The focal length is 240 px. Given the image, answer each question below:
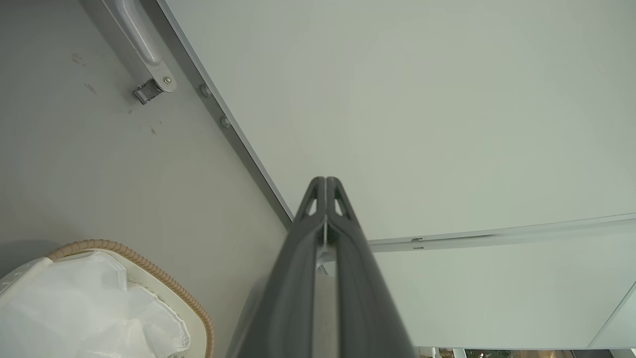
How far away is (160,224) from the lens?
503 millimetres

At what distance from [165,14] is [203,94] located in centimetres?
20.8

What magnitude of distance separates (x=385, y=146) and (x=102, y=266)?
592mm

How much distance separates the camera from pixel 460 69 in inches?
19.13

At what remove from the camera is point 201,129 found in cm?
65.8

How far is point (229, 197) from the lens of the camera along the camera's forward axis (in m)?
0.712

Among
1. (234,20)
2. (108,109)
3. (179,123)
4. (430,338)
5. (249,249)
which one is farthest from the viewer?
(430,338)

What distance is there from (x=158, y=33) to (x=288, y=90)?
1.151 feet

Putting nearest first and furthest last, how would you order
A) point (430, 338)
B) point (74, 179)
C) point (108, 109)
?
point (74, 179)
point (108, 109)
point (430, 338)

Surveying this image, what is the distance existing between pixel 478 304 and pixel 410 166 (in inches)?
30.54

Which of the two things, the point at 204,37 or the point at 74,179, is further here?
the point at 204,37

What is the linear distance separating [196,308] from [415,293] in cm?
92.8

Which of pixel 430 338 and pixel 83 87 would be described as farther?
pixel 430 338

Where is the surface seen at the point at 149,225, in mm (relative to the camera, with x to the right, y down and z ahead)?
(-342, 113, 482)

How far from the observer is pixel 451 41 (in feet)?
1.508

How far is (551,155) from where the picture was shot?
0.552m

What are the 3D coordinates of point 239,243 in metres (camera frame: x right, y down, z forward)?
(-0.230, 0.216, 0.711)

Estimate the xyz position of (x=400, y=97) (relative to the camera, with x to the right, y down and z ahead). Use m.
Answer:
(0.186, -0.166, 0.547)

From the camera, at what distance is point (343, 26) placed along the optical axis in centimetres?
48.3

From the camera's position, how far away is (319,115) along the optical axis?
61.2 centimetres

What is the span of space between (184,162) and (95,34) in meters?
0.301

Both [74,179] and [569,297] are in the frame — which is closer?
[74,179]

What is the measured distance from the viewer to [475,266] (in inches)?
33.43
